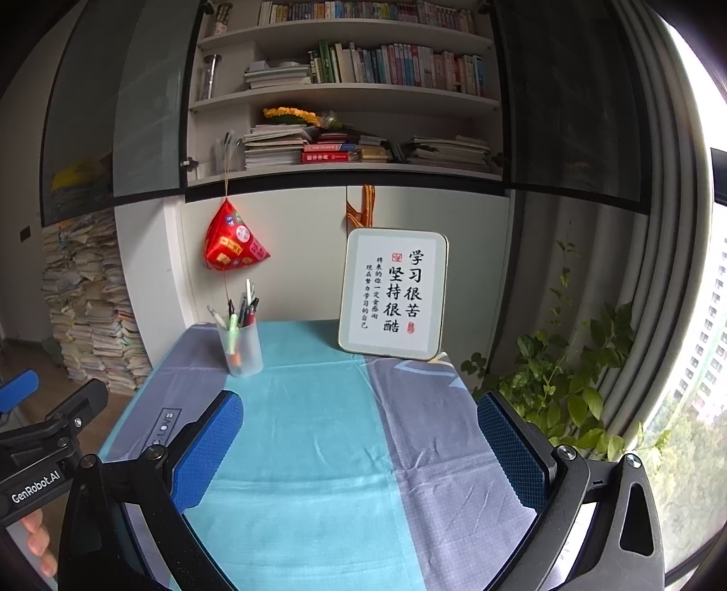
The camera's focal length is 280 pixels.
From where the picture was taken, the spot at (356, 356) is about 52.3 cm away.
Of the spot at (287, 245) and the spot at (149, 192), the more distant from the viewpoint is the spot at (287, 245).
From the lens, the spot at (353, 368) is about 49.0 cm away.
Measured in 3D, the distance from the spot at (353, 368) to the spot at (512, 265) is 70.6 cm.
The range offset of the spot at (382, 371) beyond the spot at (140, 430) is 17.8 cm.
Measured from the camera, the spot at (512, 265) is 86.7 cm away.
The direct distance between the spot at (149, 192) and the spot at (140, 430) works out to 57.5 cm.
